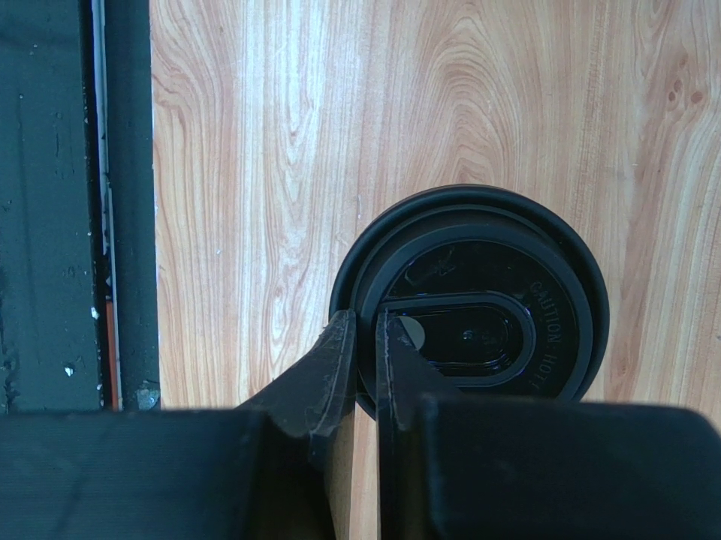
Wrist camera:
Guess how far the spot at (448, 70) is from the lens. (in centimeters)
~24.3 cm
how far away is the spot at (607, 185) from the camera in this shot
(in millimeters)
~244 mm
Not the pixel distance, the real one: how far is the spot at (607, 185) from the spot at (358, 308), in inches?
~6.6 in
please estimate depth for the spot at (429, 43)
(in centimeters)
~24.2 cm
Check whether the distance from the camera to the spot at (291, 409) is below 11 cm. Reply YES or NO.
YES
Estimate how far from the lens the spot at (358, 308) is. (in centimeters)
~14.7 cm
